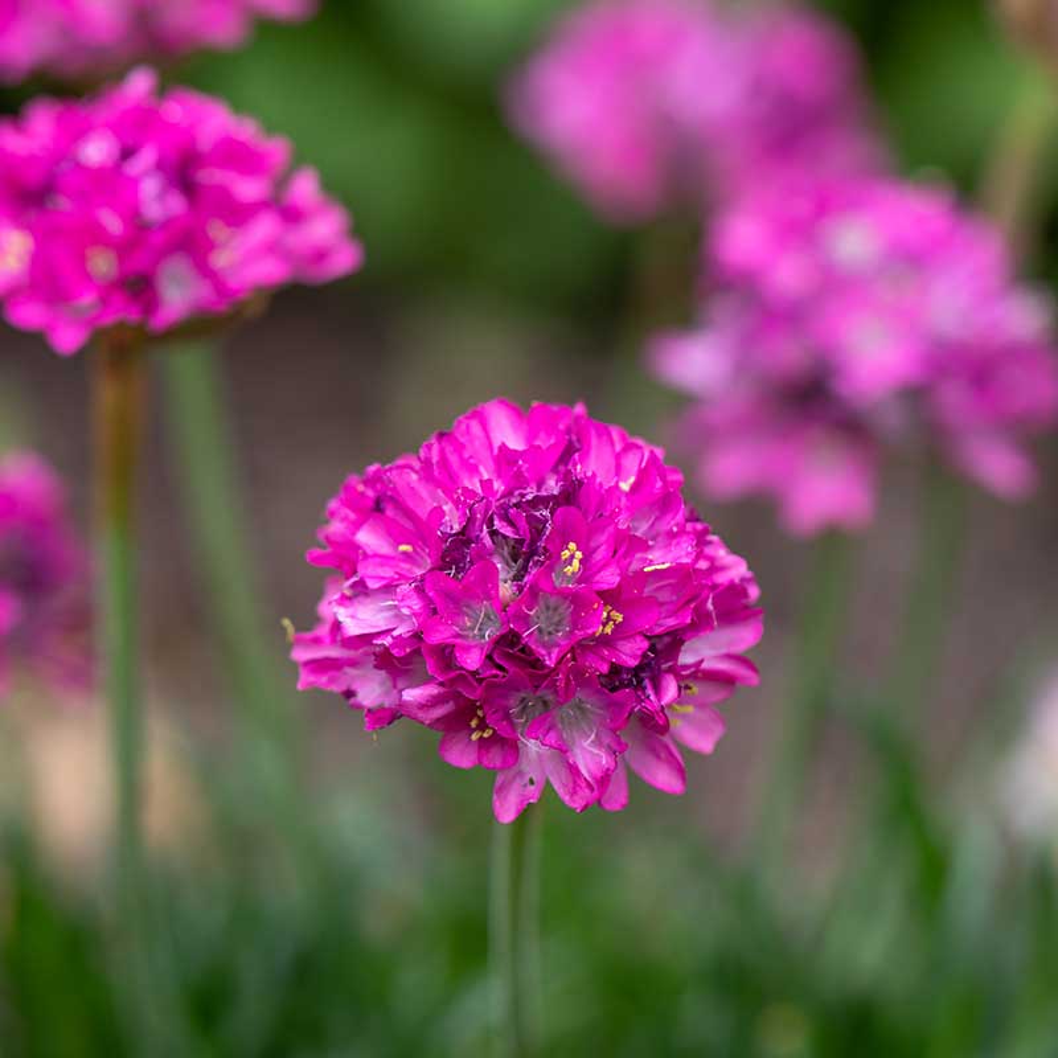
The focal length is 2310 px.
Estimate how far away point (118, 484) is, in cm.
15.4
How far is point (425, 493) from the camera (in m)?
0.124
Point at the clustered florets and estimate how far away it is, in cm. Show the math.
Position in the image: (532, 607)
Endpoints: (322, 532), (750, 683)
Apparent size = √((750 − 322)² + (683 − 532)²) = 454 px
True size ≈ 2.4 cm
Distance from the camera = focal length × true size / apparent size = 2310 × 2.4 / 454 = 12.2 cm
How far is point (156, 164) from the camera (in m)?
0.146
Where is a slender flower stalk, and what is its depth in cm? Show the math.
Position in the image: (124, 650)
Endpoints: (114, 332), (151, 1052)
Apparent size = √((151 − 114)² + (1052 − 332)²) = 721 px
True size ≈ 4.8 cm
Distance from the camera = focal length × true size / apparent size = 2310 × 4.8 / 721 = 15.4 cm
